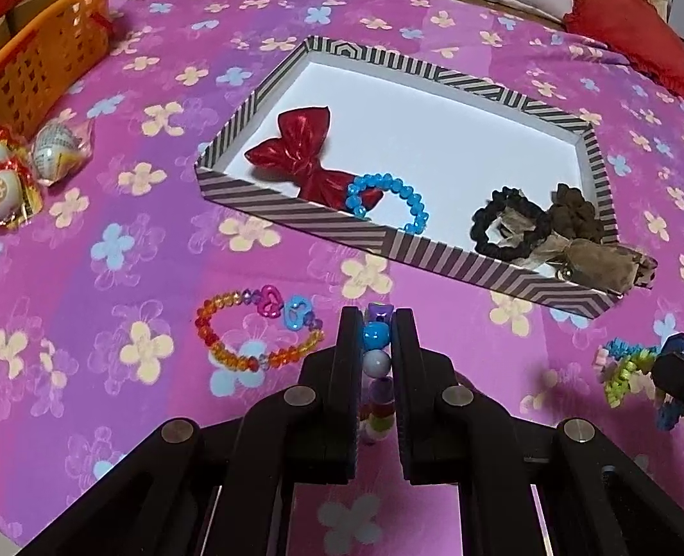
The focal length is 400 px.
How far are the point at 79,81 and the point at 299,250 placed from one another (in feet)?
1.247

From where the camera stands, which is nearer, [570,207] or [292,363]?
[292,363]

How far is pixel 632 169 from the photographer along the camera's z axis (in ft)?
1.222

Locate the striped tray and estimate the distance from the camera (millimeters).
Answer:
(314,217), 264 millimeters

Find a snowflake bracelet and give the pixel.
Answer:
(625, 366)

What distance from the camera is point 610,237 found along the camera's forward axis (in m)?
0.267

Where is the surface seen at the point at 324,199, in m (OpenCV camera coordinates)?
(-0.013, -0.057, 0.283)

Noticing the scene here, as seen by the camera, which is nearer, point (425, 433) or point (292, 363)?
point (425, 433)

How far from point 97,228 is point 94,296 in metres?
0.061

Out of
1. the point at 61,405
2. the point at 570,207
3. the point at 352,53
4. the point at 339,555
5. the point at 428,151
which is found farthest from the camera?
the point at 352,53

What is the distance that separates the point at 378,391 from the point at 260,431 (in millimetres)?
56

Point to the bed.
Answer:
[122, 205]

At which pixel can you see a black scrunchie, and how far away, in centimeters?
(507, 222), 28.1 centimeters

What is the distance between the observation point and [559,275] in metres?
0.275

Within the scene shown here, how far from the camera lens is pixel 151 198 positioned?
0.954 ft

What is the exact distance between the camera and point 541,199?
12.73 inches

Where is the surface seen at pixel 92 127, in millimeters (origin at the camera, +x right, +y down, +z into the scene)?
(-246, -135, 307)

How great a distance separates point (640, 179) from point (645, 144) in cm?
10.4

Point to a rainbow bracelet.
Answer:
(256, 330)

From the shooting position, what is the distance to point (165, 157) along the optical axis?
314mm

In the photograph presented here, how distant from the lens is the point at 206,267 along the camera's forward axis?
26.6 cm

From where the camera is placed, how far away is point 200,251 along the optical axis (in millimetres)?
271

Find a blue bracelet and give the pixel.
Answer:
[388,202]
